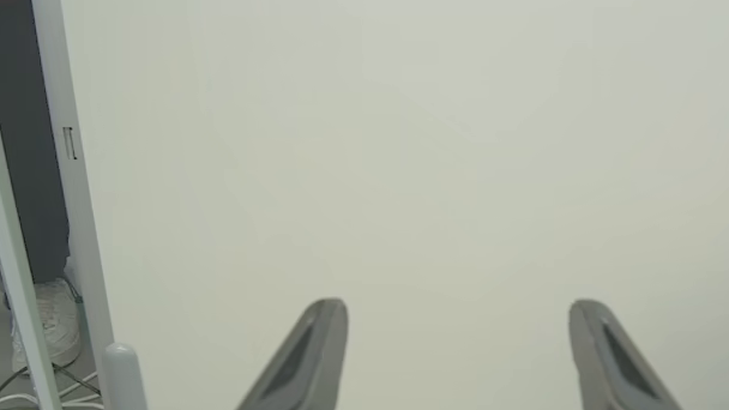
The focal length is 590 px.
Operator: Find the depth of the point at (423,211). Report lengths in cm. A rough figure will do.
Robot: 73 cm or so.
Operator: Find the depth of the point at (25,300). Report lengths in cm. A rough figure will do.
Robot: 93 cm or so.
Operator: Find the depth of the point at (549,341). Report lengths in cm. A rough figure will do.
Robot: 76 cm or so.
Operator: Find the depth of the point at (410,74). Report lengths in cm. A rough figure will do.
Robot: 69 cm or so.
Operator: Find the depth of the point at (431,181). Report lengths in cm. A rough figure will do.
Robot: 72 cm or so.
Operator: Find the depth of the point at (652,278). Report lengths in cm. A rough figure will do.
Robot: 72 cm or so.
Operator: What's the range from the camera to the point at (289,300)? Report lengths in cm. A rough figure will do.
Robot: It's 77 cm away.
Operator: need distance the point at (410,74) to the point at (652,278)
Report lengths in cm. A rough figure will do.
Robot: It's about 41 cm.
